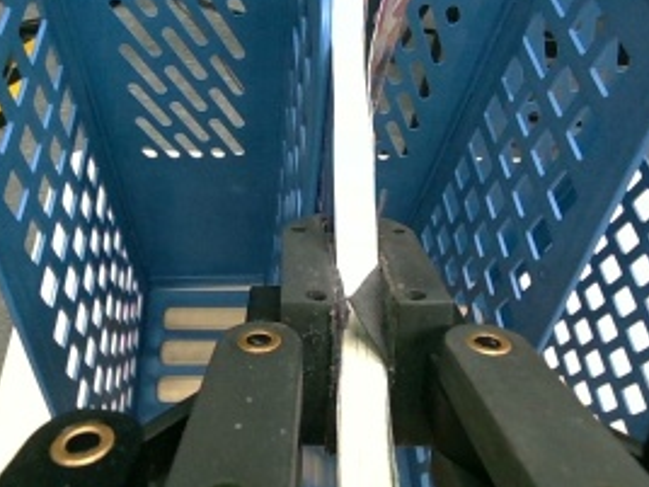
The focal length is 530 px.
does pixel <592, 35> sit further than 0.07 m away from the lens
Yes.
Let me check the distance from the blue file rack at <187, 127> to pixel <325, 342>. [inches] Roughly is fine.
About 7 in.
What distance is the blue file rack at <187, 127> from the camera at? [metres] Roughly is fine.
About 0.24 m.
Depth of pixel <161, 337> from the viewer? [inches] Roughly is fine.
About 14 in.
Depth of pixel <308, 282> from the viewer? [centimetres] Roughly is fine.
About 9 cm.
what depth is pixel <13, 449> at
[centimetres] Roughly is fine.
About 30 cm.
